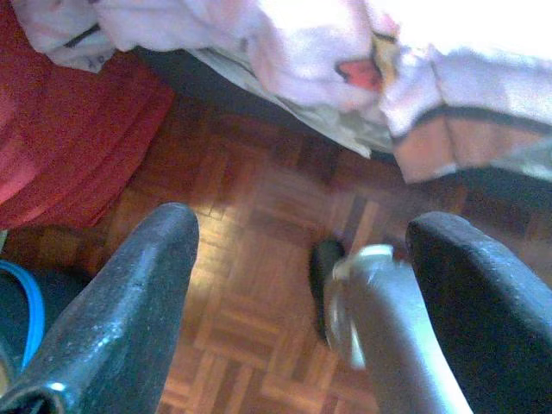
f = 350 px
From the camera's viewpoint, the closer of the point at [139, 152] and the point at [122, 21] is the point at [122, 21].
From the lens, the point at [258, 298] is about 679 mm away.
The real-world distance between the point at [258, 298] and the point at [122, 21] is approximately 522 mm.
